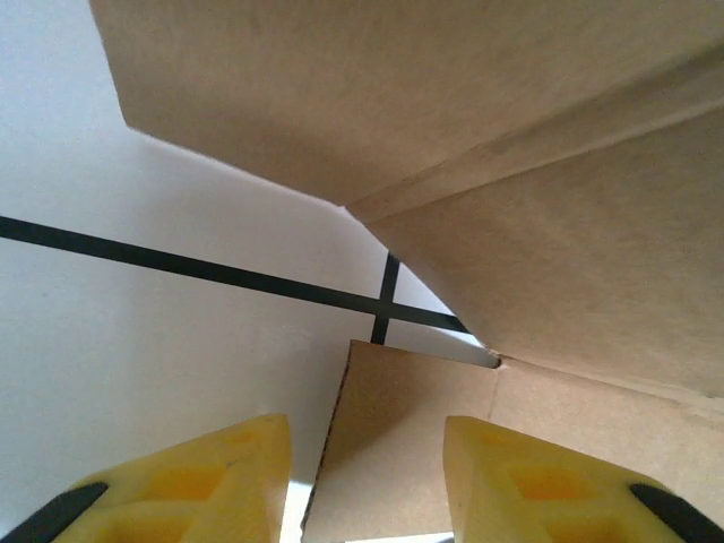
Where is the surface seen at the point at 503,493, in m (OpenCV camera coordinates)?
(0.020, 0.031, 0.062)

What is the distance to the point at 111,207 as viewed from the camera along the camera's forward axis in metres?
0.092

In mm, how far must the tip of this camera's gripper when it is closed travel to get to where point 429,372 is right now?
31

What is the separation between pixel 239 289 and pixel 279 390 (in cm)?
2.6

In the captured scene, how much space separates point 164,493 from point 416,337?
0.069 metres

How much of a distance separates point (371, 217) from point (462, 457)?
53mm

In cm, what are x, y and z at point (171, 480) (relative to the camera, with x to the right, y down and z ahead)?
(-3.0, 3.3, 7.1)

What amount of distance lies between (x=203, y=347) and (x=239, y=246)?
0.024 m

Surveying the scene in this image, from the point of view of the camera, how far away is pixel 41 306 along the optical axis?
0.088m

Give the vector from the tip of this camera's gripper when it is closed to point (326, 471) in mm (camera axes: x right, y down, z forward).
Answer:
(-10, 14, 14)

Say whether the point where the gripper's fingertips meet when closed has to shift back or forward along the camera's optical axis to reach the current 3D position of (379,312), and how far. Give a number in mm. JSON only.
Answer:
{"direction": "forward", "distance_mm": 20}

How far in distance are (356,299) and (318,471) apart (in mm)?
42

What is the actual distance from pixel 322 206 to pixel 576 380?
94mm

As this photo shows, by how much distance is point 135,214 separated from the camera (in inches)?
3.69

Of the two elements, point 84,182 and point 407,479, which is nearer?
point 84,182

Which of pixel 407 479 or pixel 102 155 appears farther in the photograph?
pixel 407 479

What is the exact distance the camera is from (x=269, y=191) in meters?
0.104

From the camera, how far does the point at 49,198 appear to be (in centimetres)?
8.8

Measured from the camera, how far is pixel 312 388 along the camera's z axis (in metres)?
0.107

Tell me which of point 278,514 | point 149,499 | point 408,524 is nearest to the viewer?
point 149,499

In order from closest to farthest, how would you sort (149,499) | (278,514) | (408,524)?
(149,499)
(278,514)
(408,524)

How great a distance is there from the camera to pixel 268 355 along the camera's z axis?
0.104m

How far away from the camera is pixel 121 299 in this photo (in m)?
0.093

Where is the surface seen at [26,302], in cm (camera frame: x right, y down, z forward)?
(-6.5, 0.6, 8.7)

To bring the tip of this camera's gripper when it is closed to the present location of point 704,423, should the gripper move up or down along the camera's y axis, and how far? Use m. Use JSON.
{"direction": "down", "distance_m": 0.019}

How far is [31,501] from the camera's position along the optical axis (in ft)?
0.284

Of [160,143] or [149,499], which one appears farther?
[160,143]
